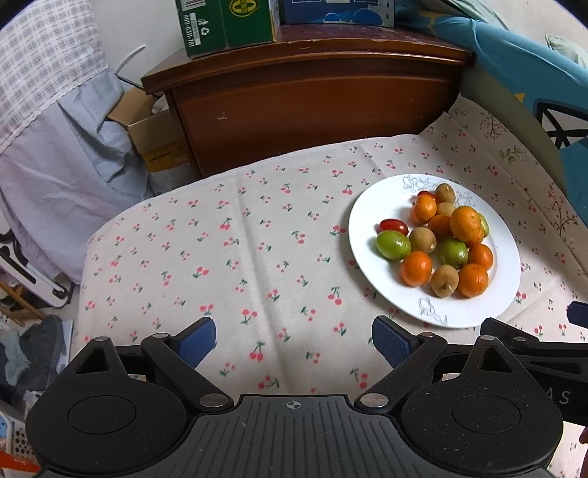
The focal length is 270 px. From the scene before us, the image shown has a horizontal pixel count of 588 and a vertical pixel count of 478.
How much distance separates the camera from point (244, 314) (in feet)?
0.80

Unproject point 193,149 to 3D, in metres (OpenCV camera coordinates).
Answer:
(-0.158, -0.163, 0.384)

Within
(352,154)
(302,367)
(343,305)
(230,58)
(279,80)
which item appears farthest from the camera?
(352,154)

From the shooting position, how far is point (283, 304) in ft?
0.81

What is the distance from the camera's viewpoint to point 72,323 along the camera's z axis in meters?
0.61

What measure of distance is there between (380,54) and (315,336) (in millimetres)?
354

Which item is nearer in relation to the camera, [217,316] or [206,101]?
[217,316]

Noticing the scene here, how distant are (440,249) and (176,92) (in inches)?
15.01

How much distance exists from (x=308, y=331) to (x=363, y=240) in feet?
0.34

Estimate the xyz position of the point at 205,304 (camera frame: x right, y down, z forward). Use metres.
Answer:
(-0.086, 0.049, 0.253)

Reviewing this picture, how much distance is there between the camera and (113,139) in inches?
16.70

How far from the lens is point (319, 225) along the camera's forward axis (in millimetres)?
298

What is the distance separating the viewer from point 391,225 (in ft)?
0.86

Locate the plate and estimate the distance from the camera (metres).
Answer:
(371, 250), 0.259 metres

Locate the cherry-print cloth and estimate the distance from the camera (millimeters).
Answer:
[220, 257], 284 millimeters

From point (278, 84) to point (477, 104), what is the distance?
303 millimetres

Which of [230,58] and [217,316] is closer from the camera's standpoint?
[217,316]

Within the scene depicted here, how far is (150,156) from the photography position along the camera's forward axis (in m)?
0.51

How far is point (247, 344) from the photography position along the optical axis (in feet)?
0.74
